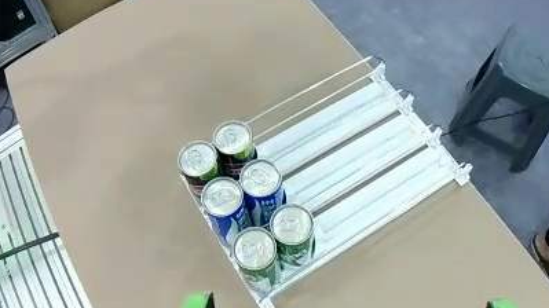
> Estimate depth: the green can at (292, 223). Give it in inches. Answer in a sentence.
Along the camera's viewing axis, the green can at (292, 223) is 22.9 in out.
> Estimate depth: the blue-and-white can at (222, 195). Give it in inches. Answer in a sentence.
Along the camera's viewing axis, the blue-and-white can at (222, 195) is 23.1 in out.
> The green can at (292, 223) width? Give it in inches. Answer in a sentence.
To grasp the green can at (292, 223), the gripper must open about 1.8 in.
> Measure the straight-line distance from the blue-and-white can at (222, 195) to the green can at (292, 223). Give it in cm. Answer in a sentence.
The vector from the blue-and-white can at (222, 195) to the green can at (292, 223) has a length of 9.2 cm.
